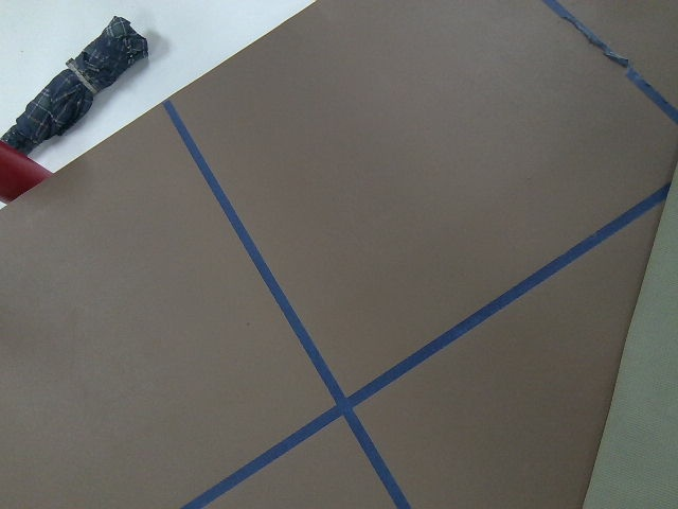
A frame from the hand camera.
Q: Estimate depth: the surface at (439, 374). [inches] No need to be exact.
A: Estimated at 17 in.
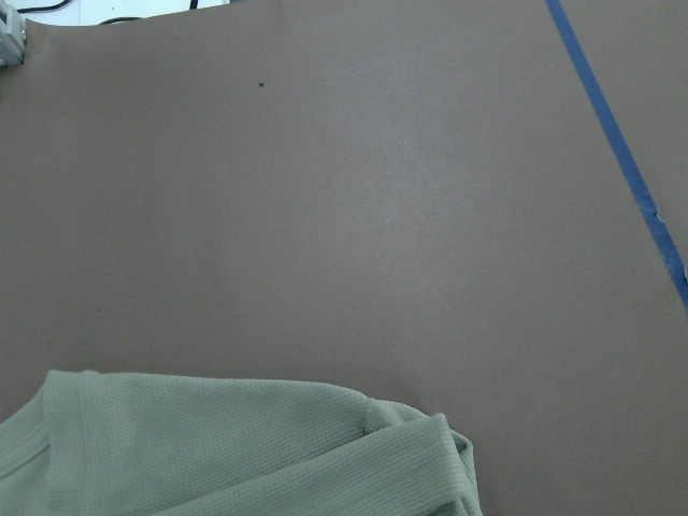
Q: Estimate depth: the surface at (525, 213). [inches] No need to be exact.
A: Estimated at 12 in.
